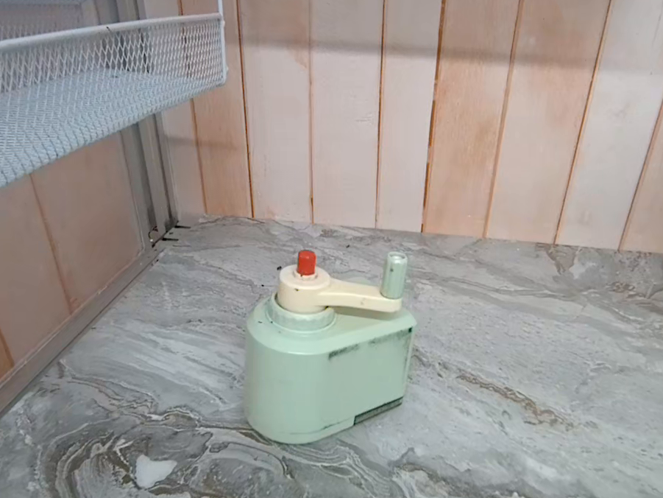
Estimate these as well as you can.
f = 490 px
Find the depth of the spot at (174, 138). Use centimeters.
50
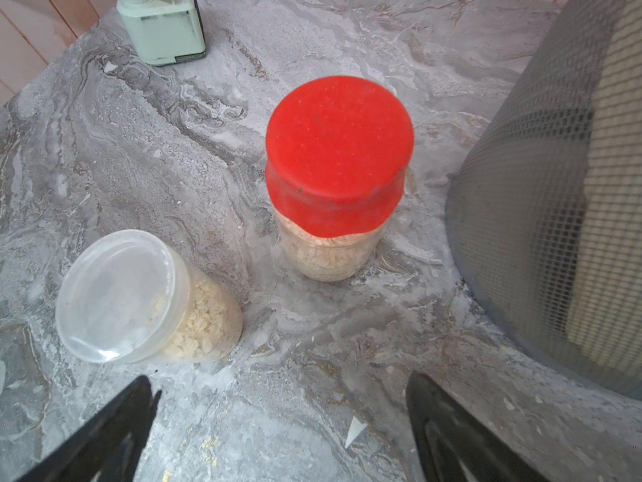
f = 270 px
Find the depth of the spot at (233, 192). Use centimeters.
26
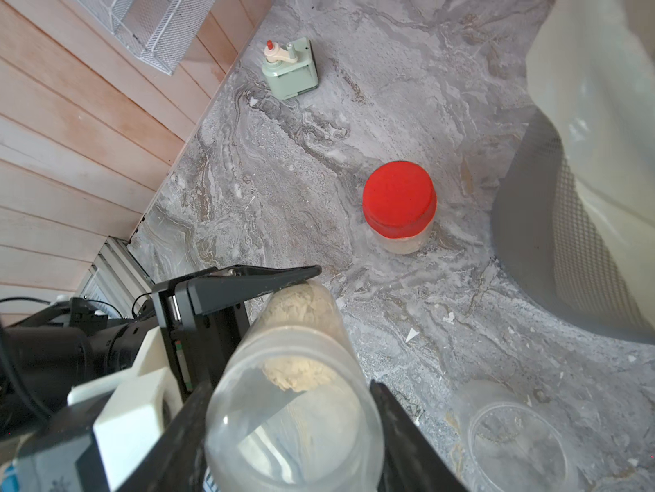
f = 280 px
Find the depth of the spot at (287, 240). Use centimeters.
45
